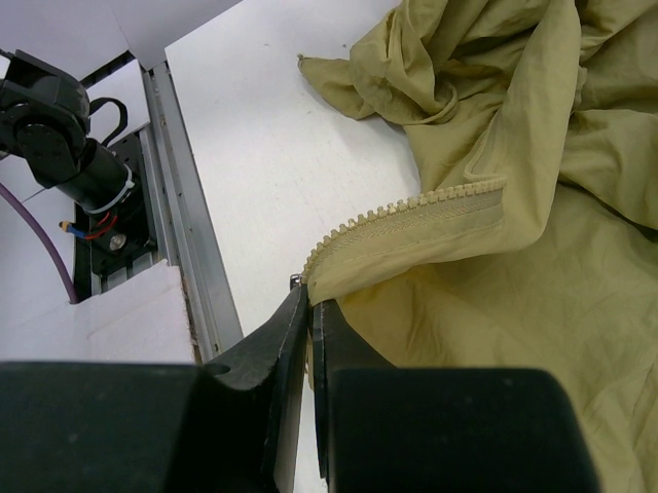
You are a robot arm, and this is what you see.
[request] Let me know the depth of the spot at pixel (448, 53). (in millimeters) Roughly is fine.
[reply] 302 mm.
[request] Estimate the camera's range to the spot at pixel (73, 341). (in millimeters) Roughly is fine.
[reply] 369 mm.
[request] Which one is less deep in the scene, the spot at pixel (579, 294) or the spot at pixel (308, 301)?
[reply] The spot at pixel (308, 301).
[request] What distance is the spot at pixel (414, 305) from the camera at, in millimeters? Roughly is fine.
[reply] 269 mm.
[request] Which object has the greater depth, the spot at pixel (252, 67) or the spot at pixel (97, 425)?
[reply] The spot at pixel (252, 67).
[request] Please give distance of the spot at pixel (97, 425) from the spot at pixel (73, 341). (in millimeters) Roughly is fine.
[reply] 409 mm.
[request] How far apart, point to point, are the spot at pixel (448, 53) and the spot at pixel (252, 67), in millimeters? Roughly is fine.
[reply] 285 mm.
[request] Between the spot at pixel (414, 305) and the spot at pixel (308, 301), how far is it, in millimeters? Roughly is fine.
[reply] 155 mm.
